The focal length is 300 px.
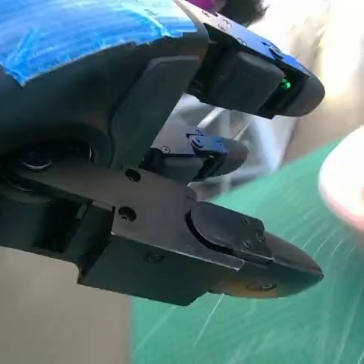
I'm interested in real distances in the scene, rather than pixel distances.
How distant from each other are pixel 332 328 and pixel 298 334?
0.096 feet

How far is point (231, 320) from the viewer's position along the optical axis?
0.979 feet

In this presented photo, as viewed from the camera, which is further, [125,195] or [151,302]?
[151,302]

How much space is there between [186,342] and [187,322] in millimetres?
23

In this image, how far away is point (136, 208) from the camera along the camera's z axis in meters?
0.07

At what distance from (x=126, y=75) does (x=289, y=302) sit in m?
0.29

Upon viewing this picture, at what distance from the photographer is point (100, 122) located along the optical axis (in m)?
0.07

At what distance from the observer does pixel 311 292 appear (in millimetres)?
286

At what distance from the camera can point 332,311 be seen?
26.3 cm

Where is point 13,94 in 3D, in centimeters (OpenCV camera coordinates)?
(-2.9, -1.5, 5.1)

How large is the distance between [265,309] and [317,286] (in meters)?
0.06

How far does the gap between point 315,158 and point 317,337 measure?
0.963ft

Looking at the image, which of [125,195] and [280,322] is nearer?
[125,195]

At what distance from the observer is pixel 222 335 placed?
0.29m

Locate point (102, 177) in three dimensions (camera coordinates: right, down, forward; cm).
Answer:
(-1.8, -0.1, 6.7)

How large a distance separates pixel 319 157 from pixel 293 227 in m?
0.16

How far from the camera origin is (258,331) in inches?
10.90

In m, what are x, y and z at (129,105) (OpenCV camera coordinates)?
(-0.012, -0.017, 0.067)

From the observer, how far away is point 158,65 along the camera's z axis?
6.3cm

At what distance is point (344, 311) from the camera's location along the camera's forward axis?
0.847 feet
